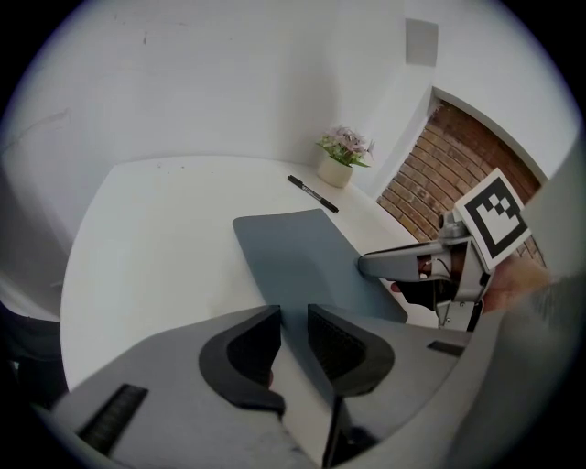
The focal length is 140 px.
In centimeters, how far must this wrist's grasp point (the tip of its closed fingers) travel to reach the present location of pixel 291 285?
3.0

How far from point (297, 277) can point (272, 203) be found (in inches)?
5.63

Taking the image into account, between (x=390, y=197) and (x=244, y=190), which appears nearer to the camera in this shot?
(x=244, y=190)

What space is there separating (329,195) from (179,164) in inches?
14.70

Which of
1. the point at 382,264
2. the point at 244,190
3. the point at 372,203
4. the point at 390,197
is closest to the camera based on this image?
the point at 382,264

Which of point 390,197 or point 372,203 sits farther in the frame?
point 390,197

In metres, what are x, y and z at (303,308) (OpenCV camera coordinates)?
(0.009, 0.074, 0.127)

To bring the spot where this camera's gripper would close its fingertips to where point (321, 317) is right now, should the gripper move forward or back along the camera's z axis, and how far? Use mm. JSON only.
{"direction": "back", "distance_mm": 24}

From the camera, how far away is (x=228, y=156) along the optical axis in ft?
1.07

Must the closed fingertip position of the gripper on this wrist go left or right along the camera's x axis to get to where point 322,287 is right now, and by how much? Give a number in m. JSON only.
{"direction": "right", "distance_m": 0.023}

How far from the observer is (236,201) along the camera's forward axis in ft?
0.68

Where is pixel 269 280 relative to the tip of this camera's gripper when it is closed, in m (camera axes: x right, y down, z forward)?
(-0.033, -0.006, 0.021)

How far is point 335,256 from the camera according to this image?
0.586 feet

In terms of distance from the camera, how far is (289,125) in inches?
14.20

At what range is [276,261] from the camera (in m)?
0.15

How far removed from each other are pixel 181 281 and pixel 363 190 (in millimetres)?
790

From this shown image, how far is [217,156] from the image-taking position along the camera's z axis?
30.6cm

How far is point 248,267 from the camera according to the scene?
139 mm

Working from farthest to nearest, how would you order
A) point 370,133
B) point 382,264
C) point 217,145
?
point 370,133 > point 217,145 > point 382,264

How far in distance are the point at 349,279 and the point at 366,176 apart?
0.68 meters

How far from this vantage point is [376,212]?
1.471 feet

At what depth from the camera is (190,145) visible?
9.94 inches

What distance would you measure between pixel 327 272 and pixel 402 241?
356 millimetres

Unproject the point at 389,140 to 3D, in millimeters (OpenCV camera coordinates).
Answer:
(459, -449, 515)

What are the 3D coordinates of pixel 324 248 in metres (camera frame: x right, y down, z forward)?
(0.041, 0.021, 0.186)

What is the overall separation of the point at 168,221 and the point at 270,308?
0.525 ft

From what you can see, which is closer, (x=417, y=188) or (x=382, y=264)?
(x=382, y=264)
